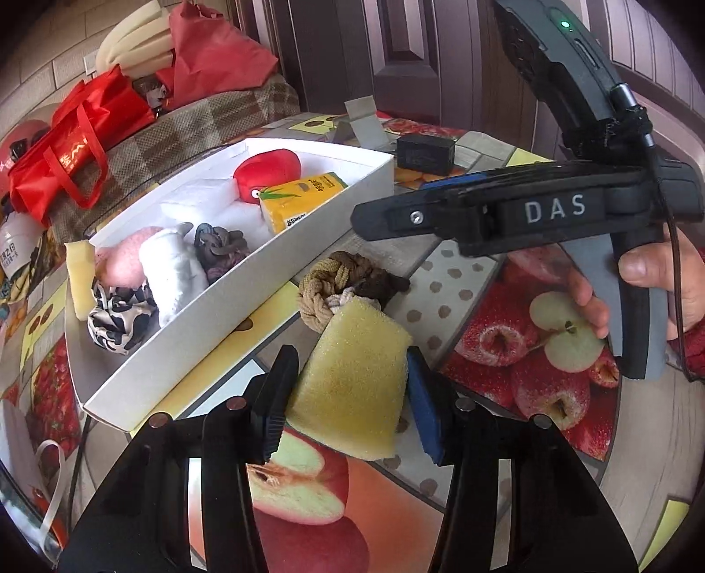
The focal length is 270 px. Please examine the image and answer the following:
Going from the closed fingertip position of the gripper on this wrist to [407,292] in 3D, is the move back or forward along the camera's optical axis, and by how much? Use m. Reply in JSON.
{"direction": "forward", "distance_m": 0.040}

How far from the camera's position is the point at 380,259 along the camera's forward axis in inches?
7.58

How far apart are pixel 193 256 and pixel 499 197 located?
0.547 feet

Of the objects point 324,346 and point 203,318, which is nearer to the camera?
point 324,346

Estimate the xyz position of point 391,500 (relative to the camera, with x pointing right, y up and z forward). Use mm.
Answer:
(18, -91, 89)

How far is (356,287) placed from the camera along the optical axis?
6.13 inches

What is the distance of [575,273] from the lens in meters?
0.160

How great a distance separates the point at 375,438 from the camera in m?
0.087

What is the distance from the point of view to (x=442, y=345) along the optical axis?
0.465 ft

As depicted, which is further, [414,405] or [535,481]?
[414,405]

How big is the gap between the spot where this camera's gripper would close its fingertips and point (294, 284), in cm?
7.4

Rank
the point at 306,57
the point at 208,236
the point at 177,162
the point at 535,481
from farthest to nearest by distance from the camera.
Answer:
the point at 306,57, the point at 177,162, the point at 208,236, the point at 535,481

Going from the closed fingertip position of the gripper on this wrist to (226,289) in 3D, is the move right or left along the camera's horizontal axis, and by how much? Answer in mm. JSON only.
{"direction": "left", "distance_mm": 66}

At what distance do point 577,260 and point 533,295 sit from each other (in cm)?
6.8

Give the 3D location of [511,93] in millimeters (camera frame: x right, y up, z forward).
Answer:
(304, 364, 340)

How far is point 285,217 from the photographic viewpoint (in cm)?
19.2

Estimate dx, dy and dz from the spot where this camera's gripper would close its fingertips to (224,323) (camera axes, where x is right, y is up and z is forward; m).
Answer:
(-0.073, 0.014, 0.018)

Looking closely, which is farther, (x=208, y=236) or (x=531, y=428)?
(x=208, y=236)

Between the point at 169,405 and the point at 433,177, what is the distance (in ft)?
1.054

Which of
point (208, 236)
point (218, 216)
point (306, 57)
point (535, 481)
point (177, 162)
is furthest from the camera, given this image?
point (306, 57)

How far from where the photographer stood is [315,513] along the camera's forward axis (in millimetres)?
88

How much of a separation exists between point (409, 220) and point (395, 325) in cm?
4.6

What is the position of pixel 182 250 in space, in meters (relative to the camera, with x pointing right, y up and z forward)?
(-0.105, 0.024, 0.147)

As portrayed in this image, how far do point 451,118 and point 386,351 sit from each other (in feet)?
2.311

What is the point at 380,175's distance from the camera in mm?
213

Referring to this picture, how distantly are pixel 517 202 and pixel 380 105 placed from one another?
82.6 cm

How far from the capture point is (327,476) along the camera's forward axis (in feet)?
0.328
